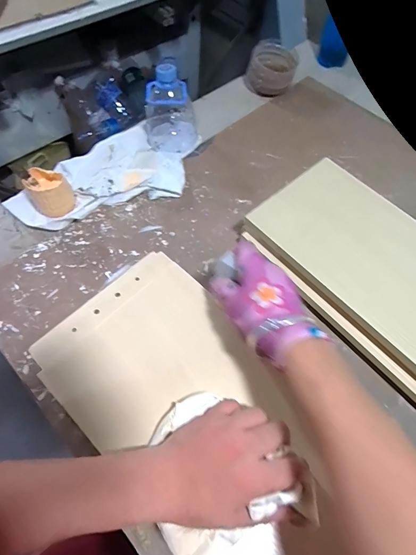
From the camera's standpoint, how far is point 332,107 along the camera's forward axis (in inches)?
28.31

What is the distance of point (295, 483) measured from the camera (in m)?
0.263

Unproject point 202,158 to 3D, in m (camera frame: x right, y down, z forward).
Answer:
(-0.010, -0.228, 0.615)

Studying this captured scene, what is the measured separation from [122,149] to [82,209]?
0.494ft

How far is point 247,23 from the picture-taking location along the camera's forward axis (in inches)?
53.43

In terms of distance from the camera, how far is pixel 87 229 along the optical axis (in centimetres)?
51.9

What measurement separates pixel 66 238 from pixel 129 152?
205 mm

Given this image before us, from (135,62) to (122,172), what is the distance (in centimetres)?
113.8

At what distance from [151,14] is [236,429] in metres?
1.335

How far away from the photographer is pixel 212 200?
56.3 cm

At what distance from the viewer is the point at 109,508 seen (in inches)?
9.74

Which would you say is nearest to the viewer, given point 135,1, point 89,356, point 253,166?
point 89,356

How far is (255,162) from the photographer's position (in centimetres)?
62.0

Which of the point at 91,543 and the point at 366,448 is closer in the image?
the point at 366,448

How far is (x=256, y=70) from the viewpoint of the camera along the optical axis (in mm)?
694

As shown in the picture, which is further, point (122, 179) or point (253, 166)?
point (253, 166)

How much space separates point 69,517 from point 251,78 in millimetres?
805

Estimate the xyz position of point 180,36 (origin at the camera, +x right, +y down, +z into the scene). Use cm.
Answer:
(-12.9, -111.6, 148.2)

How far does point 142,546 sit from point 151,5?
1.372 m

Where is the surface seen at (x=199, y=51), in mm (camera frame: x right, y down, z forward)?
(-41, -1134, 1606)

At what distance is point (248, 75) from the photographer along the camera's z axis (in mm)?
711

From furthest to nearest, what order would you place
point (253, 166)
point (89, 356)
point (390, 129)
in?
1. point (390, 129)
2. point (253, 166)
3. point (89, 356)

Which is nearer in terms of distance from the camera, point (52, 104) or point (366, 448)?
point (366, 448)
